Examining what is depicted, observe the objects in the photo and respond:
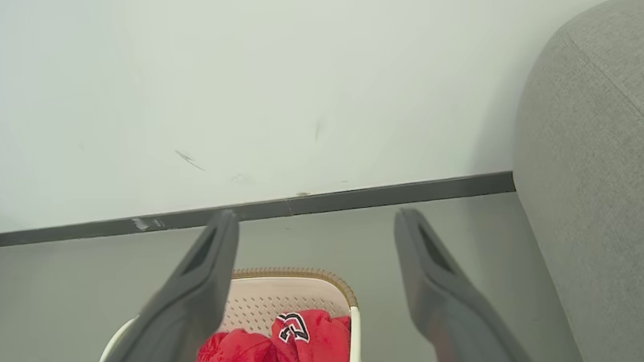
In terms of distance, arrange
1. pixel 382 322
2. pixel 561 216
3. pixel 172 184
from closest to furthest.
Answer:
pixel 561 216
pixel 382 322
pixel 172 184

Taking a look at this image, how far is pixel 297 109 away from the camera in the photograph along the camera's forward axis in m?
0.628

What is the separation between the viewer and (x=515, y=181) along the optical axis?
21.80 inches

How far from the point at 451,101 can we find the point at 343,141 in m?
0.172

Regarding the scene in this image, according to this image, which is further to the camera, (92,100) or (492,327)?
(92,100)

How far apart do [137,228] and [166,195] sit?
0.146 meters

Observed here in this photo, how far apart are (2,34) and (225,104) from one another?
1.179 ft

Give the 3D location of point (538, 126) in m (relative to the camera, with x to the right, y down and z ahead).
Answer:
(0.228, -0.057, 0.439)

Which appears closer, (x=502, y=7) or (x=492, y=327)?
(x=492, y=327)

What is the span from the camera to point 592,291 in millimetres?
328

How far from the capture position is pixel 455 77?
1.874 ft

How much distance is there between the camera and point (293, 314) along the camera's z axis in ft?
1.486

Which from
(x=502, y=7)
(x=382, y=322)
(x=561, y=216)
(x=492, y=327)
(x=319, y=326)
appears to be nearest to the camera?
(x=492, y=327)

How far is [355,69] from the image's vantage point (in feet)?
1.888

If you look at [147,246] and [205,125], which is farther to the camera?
[147,246]

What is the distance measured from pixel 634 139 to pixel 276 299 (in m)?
0.406

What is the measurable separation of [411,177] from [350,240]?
0.153 metres

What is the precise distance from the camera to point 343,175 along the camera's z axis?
2.323ft

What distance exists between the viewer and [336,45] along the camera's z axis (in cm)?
55.5

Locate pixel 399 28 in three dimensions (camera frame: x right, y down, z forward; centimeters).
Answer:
(9.8, -19.7, 53.4)

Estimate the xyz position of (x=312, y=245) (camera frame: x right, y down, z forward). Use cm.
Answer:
(-1.9, 11.9, 72.4)

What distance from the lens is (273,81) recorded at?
0.599m

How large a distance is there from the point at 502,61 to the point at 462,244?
28.0 centimetres
